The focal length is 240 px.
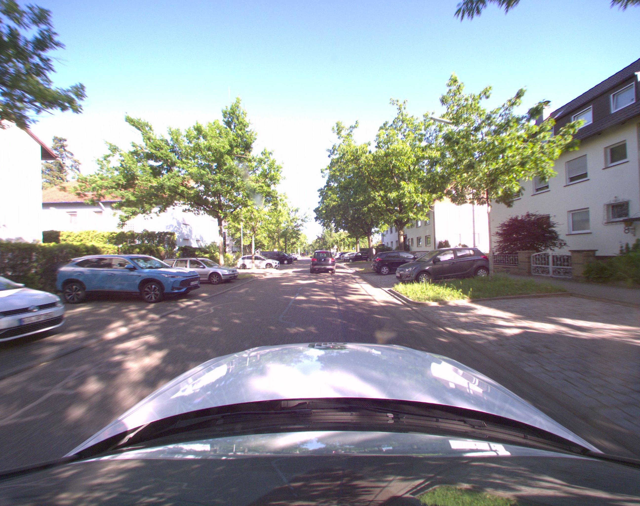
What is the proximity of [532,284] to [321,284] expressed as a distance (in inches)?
302

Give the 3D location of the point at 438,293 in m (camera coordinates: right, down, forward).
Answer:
(3.34, 1.21, 7.05)

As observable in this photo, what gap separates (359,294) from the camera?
863 cm

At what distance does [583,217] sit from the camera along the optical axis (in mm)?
12982

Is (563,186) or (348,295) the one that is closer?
(348,295)

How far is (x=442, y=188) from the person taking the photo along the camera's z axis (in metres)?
9.14

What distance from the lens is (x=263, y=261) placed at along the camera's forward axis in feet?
82.0

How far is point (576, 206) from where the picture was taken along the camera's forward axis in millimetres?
13129

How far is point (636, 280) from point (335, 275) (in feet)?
38.6

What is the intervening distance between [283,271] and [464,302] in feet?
49.6

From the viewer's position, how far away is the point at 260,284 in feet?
40.4

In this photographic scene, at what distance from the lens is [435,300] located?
6783 millimetres

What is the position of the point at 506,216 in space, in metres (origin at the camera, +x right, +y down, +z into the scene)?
(13.83, -2.61, 18.19)

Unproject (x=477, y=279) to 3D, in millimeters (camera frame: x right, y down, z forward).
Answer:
(5653, 1005, 8829)

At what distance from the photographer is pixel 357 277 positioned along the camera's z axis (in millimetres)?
14260

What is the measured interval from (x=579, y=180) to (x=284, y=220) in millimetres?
33704

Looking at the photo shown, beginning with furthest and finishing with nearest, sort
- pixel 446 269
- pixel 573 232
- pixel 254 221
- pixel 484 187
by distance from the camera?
pixel 254 221 → pixel 573 232 → pixel 446 269 → pixel 484 187

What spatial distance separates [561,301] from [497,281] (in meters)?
1.69

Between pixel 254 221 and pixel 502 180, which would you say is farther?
pixel 254 221

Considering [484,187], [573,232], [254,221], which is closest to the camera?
[484,187]

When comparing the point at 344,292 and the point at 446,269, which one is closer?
the point at 344,292

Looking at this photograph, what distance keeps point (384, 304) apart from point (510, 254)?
9945mm

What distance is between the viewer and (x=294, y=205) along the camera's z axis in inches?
1751
